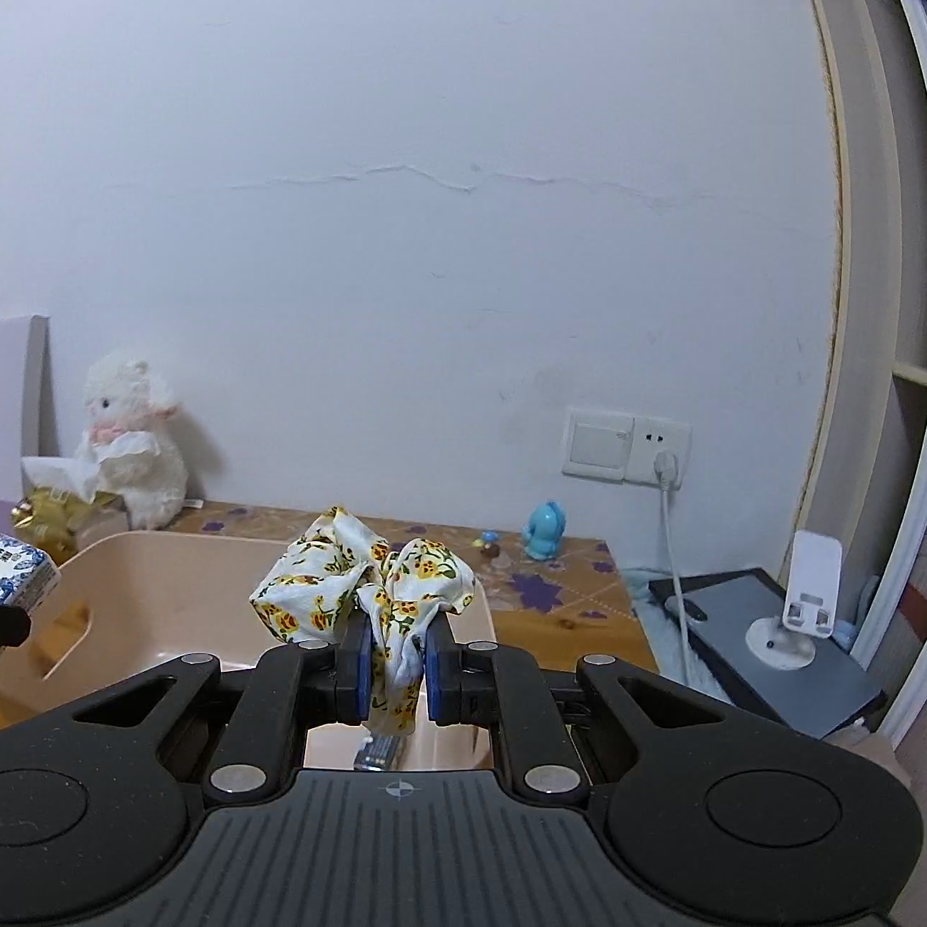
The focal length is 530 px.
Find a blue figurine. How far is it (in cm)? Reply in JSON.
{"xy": [543, 533], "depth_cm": 61.9}
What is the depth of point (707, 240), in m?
0.534
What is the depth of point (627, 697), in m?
0.076
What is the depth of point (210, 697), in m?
0.082
